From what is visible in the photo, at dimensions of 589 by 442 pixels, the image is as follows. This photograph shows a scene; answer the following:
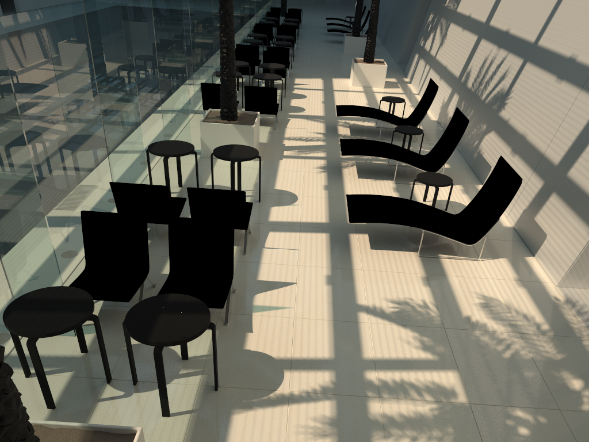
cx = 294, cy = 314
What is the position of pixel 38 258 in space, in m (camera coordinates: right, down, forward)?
(-2.29, -0.50, 4.49)

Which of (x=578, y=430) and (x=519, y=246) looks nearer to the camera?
(x=578, y=430)

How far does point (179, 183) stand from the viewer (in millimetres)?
8207

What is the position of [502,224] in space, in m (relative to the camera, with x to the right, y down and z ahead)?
(3.22, -1.39, 7.75)

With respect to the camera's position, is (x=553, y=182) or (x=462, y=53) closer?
(x=553, y=182)

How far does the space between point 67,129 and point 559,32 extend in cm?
737

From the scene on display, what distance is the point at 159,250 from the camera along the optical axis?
6507mm

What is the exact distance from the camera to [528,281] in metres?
6.39

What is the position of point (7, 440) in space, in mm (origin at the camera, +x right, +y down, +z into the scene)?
(-1286, 566, 2249)

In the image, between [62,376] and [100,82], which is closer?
[62,376]

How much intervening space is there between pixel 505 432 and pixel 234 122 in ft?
24.5

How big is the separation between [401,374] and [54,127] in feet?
14.5

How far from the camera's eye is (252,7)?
58.9 ft

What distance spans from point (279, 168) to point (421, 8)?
13084 mm

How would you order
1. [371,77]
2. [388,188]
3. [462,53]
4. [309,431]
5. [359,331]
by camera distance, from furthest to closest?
[371,77], [462,53], [388,188], [359,331], [309,431]

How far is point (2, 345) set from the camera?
4619 millimetres

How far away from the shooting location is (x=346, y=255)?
21.9 feet

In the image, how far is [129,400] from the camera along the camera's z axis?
4.36 meters

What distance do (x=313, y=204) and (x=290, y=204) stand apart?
37 cm

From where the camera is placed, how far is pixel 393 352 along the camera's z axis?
509 cm

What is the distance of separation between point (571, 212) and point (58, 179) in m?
6.17

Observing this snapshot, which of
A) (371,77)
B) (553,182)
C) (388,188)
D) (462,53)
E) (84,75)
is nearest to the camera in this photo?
(84,75)

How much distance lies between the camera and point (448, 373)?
487cm
